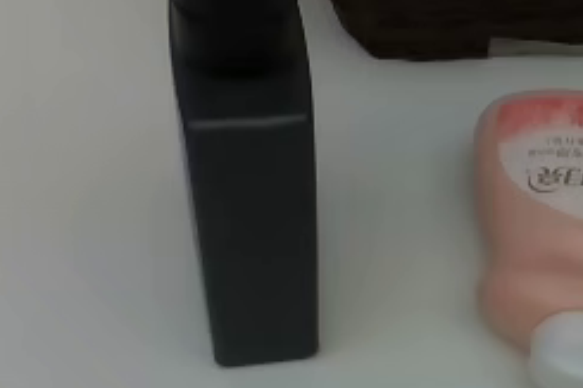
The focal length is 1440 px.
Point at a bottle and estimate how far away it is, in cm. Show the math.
Location: (255, 158)
Edges: (179, 119), (311, 106)
Apparent size = √((311 - 179)² + (119 - 106)²) = 133 px
Physical size ≈ 3.4 cm
Depth = focal length × physical size / apparent size = 1440 × 3.4 / 133 = 36.8 cm
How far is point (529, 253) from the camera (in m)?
0.445
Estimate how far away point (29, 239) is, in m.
0.471
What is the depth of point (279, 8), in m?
0.365
